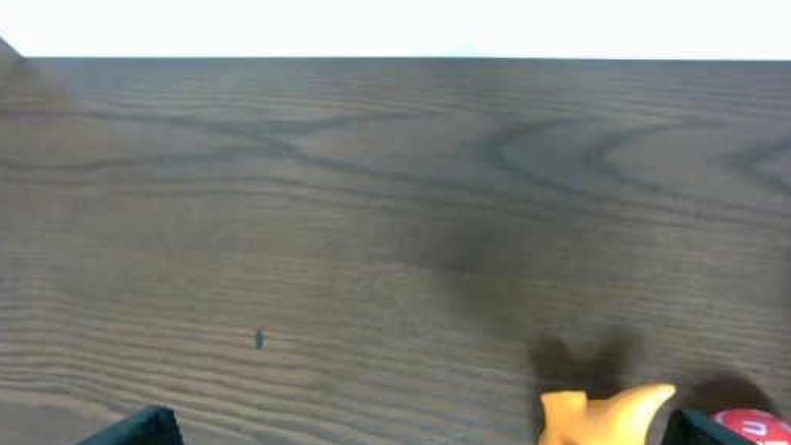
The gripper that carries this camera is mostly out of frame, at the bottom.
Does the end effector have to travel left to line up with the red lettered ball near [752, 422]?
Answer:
nope
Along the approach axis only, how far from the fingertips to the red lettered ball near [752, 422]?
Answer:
roughly 135 millimetres
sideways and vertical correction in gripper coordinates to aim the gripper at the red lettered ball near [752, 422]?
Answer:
right 186 millimetres, down 128 millimetres
